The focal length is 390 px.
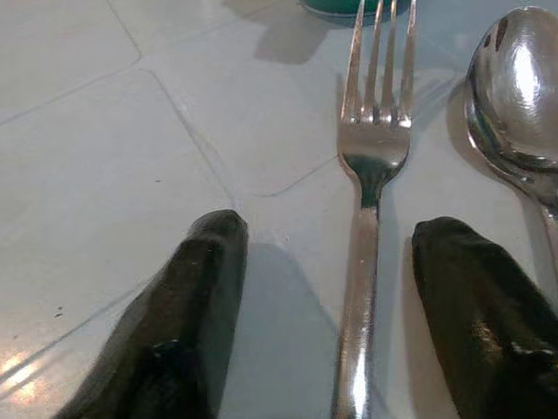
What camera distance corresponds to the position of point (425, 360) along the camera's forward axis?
0.281 feet

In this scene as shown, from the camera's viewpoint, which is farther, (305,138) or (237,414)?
(305,138)

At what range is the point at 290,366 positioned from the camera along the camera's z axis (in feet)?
0.289

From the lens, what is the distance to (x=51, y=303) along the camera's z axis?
0.347 ft

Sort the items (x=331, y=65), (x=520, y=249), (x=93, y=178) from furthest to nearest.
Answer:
(x=331, y=65)
(x=93, y=178)
(x=520, y=249)

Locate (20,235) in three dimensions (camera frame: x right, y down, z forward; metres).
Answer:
(-0.079, 0.008, 0.120)

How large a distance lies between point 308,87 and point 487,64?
0.063 meters

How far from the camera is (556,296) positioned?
0.300 ft

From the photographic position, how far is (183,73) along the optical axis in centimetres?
16.3

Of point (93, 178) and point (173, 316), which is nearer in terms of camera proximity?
point (173, 316)

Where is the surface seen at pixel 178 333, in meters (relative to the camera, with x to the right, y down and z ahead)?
(-0.016, 0.019, 0.061)

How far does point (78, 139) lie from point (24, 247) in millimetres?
46

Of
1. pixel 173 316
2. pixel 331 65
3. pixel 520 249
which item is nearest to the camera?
pixel 173 316

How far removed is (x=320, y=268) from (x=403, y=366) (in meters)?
0.031

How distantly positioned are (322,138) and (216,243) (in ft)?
0.224

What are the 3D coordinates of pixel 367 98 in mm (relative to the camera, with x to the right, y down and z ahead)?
(32, -40, 138)

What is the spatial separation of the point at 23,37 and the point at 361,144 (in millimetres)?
177

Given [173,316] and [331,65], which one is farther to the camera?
[331,65]

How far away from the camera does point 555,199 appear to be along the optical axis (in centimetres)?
10.7

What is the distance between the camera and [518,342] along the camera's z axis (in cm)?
5.8

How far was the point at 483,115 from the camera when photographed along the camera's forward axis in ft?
0.389

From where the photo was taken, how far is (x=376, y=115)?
0.132 m

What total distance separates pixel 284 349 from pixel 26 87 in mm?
155
